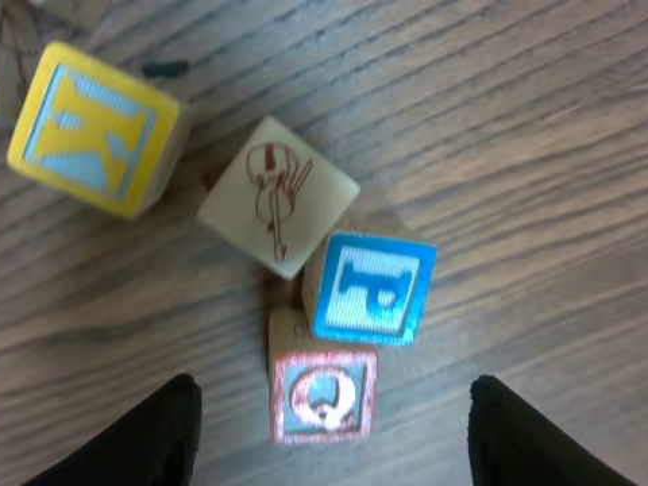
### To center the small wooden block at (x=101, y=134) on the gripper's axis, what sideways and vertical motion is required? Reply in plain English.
Move 50 mm to the left and 51 mm up.

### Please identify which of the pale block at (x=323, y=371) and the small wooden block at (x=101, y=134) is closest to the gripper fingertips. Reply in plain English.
It's the pale block that's closer.

